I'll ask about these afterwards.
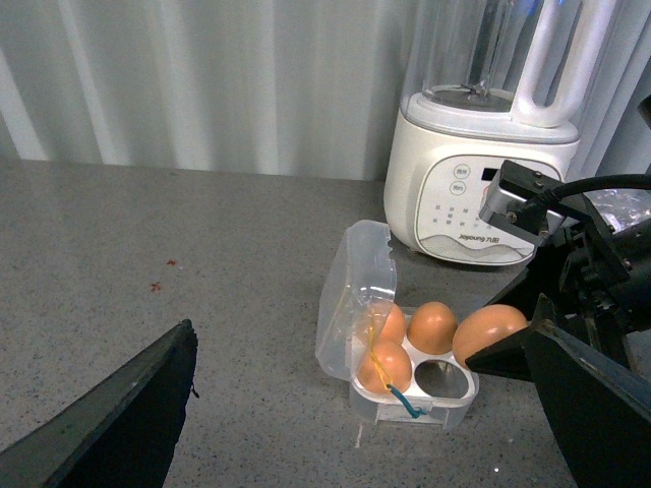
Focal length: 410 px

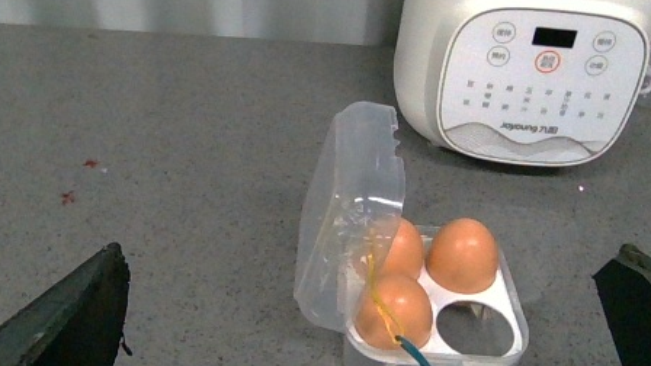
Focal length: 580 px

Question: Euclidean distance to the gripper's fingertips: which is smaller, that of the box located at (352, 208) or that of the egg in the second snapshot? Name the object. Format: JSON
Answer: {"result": "box"}

